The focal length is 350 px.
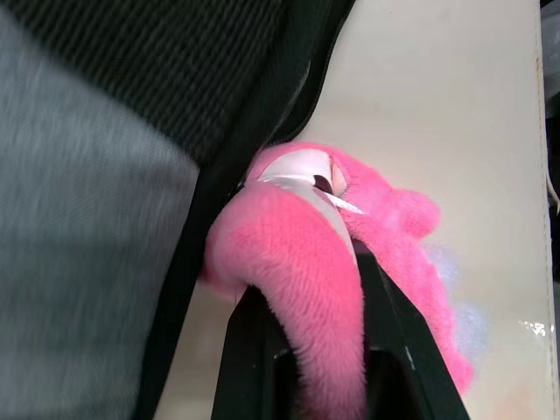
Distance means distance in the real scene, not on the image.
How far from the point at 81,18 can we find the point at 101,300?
0.170ft

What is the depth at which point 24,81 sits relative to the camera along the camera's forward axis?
0.060 metres

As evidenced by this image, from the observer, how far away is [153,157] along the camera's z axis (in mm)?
69

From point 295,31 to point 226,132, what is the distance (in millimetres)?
29

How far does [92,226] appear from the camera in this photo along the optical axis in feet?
0.212

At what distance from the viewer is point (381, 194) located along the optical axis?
0.114 meters

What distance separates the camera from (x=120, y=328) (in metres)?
0.068

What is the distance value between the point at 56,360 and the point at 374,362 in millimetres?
58

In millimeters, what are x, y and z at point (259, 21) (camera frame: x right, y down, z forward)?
(-5, -40, 72)

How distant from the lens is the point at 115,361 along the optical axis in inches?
2.72

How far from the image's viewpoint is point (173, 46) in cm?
6.8

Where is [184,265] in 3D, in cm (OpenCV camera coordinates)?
(-2.2, 1.2, 7.7)

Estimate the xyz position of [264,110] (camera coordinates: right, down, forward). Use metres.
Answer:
(-0.004, -0.024, 0.083)

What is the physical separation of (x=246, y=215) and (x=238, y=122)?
0.081 ft

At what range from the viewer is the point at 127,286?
6.7 centimetres

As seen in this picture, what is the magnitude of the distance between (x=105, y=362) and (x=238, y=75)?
6.5 cm

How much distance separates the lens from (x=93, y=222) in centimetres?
6.5
